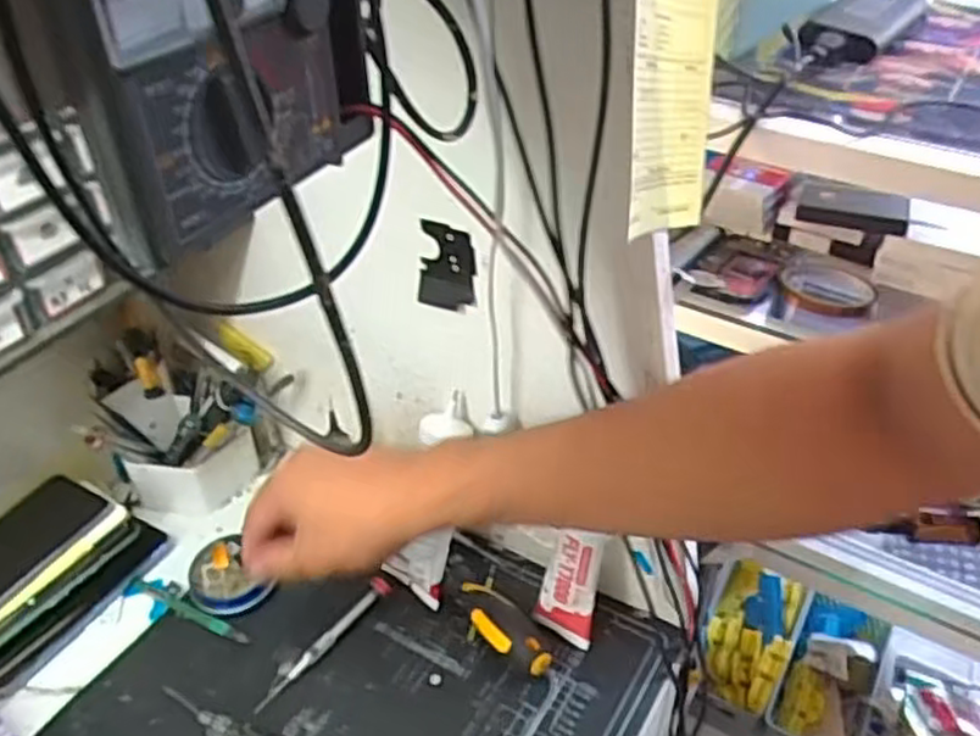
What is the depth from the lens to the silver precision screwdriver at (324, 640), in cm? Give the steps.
Opposite edges: (252, 712), (386, 579)
Actual span parallel to the image plane ≈ 13.4 cm
Span in the image = √((386 - 252)² + (712 - 579)²) = 189 px
Focal length ≈ 860 px
Depth = focal length · actual span / span in the image = 860 · 13.4 / 189 = 61.0 cm
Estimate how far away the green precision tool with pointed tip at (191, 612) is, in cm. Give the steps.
Opposite edges: (131, 583), (249, 640)
Actual span parallel to the image plane ≈ 9.8 cm
Span in the image = √((249 - 131)² + (640 - 583)²) = 131 px
Depth = focal length · actual span / span in the image = 860 · 9.8 / 131 = 64.3 cm
